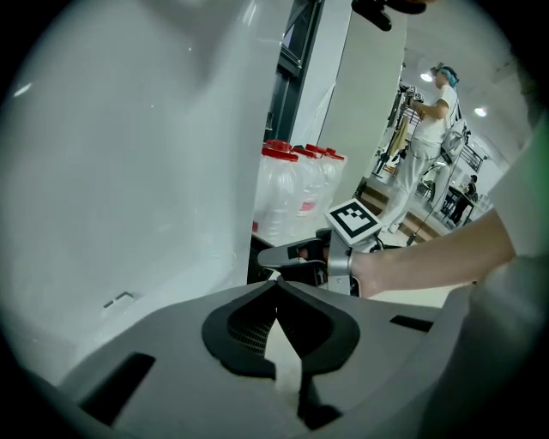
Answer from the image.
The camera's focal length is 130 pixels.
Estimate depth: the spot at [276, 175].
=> 39.4 cm
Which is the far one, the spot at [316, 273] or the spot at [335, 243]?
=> the spot at [316, 273]
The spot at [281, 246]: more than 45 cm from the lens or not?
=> no
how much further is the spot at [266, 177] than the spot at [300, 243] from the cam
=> 21.5 cm
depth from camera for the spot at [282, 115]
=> 96.4 cm
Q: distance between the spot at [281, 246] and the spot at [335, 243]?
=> 7.6 cm
